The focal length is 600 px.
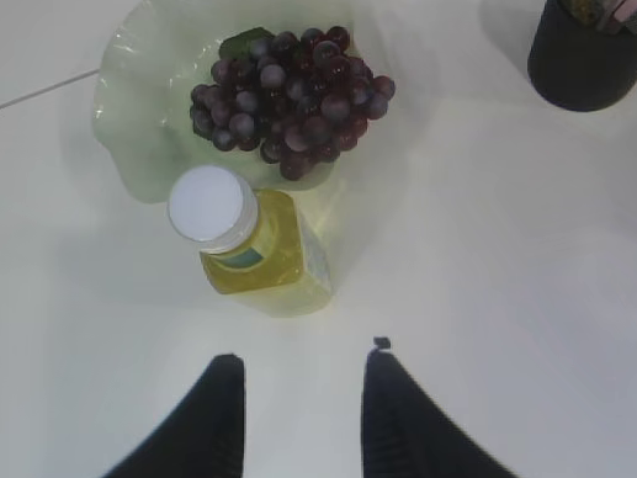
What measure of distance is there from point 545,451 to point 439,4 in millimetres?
356

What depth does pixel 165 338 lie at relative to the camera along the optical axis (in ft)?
1.583

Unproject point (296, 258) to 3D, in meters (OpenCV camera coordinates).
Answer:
(-0.013, 0.011, 0.347)

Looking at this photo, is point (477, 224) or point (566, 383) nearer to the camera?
point (566, 383)

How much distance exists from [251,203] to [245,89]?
0.195 meters

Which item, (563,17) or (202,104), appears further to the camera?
(202,104)

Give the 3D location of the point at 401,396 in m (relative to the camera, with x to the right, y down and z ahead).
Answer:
(0.013, 0.026, 0.099)

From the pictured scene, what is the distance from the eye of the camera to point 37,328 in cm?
50.5

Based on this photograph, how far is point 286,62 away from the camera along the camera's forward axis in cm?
44.4

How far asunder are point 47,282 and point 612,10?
1.565 ft

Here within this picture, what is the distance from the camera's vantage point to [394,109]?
498 mm

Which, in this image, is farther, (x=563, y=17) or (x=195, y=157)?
(x=195, y=157)

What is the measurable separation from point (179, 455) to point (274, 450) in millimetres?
387

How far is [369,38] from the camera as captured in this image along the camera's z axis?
0.519 m

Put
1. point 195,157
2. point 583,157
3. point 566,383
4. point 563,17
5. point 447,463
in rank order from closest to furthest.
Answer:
point 447,463 → point 563,17 → point 566,383 → point 583,157 → point 195,157

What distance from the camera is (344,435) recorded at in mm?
439

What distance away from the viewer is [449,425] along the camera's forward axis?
0.092 metres

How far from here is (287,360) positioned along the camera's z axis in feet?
1.512

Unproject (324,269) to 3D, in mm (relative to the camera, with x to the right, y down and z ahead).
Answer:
(4, 22, 441)

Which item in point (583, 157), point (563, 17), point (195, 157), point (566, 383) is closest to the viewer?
point (563, 17)

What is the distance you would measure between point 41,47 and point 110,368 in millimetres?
321

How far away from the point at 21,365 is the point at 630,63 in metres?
0.509

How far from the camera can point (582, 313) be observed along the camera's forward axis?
0.432 metres
